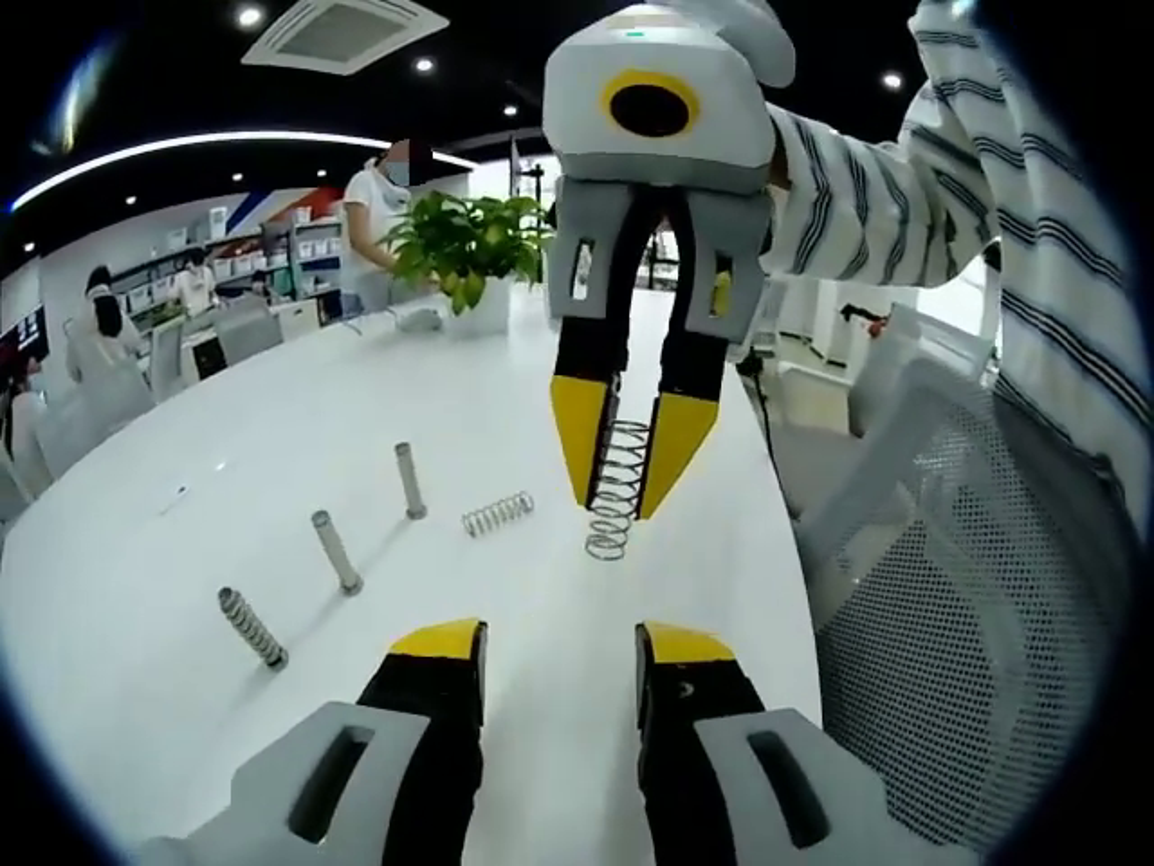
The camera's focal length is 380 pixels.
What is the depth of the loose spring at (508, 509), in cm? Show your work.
Real size ≈ 5.5 cm
Edge pixels: (464, 528), (533, 500)
Apparent size = sqrt((533 - 464)^2 + (528 - 500)^2) = 74 px
Distance from the camera = focal length * real size / apparent size = 380 * 5.5 / 74 = 28.2 cm
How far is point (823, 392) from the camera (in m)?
1.101
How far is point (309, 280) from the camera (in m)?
4.208
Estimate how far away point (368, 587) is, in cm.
20.3
